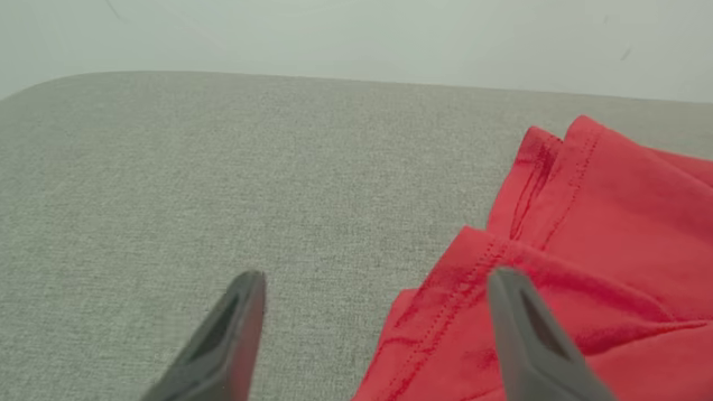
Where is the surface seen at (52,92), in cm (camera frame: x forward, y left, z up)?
(48.4, 26.1, 9.2)

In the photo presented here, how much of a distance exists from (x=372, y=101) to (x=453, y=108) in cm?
6.1

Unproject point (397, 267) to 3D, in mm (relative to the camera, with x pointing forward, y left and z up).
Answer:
(249, -19, -31)

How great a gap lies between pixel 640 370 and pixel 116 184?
276 mm

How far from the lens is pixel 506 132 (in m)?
0.37

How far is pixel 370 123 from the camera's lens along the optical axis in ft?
1.25

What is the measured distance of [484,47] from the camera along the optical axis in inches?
25.38

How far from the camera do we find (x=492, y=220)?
278 millimetres

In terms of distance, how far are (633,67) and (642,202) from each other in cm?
44.0

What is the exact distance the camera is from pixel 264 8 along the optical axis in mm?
641

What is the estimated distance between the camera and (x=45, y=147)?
359 millimetres

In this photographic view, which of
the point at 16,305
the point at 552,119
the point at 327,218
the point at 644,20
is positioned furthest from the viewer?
the point at 644,20

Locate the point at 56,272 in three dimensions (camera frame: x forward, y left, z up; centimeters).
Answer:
(24.8, 13.7, -3.3)

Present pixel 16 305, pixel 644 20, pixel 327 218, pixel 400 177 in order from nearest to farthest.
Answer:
1. pixel 16 305
2. pixel 327 218
3. pixel 400 177
4. pixel 644 20

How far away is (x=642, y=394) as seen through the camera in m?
0.16

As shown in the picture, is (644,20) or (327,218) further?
(644,20)

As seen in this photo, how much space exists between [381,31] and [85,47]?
350 millimetres

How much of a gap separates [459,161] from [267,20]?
0.40 metres

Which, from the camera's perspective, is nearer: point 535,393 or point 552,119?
point 535,393

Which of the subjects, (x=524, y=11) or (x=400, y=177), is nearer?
(x=400, y=177)

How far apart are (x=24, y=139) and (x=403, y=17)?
0.41m

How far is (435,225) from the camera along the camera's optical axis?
10.83 inches

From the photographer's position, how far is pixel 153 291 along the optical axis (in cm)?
23.7
